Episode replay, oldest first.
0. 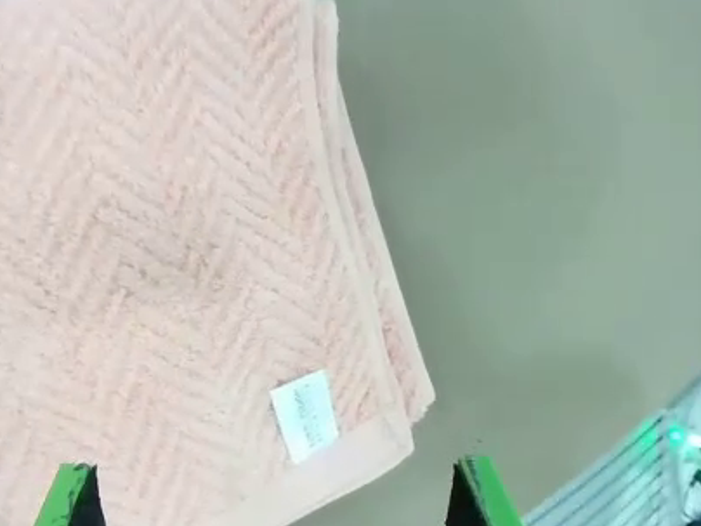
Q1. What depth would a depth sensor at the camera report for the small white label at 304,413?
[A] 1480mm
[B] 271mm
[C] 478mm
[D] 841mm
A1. [B]

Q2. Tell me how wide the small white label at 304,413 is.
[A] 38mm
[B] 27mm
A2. [B]

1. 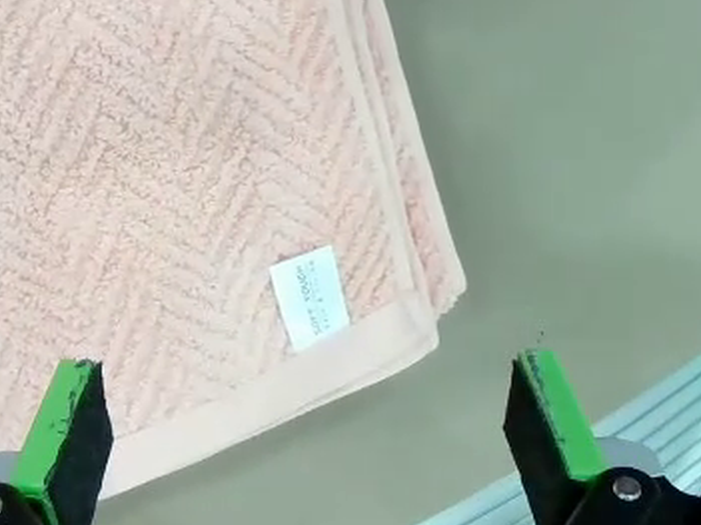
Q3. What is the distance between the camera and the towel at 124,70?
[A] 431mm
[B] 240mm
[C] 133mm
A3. [B]

